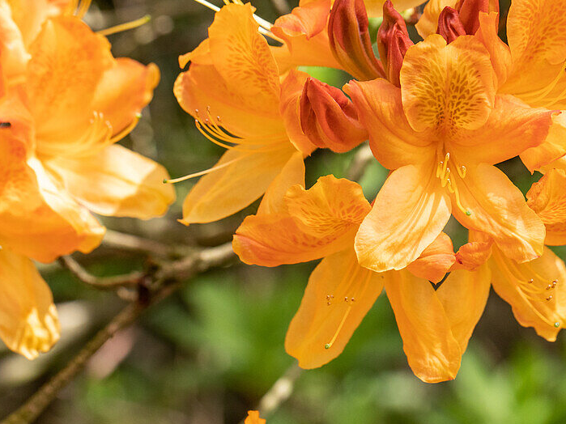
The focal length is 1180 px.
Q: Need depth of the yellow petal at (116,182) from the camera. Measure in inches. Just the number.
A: 13.1
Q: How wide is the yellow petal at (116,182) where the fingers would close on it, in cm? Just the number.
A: 1.9
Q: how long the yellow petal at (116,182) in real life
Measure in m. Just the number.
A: 0.037
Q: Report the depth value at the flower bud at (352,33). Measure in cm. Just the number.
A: 26.2
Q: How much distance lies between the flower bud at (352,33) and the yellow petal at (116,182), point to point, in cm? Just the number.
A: 10.5
